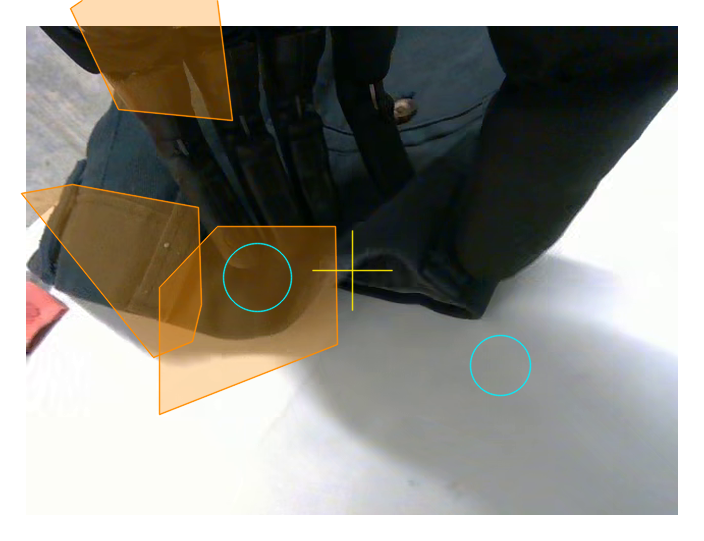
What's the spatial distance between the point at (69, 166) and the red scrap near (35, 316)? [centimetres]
35.5 centimeters.
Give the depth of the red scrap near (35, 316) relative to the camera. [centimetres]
25.3 centimeters.
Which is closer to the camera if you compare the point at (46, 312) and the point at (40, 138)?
The point at (46, 312).
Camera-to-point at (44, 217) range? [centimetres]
50.0 centimeters.
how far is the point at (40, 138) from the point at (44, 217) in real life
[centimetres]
9.6 centimeters.
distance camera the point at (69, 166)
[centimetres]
51.7 centimeters.
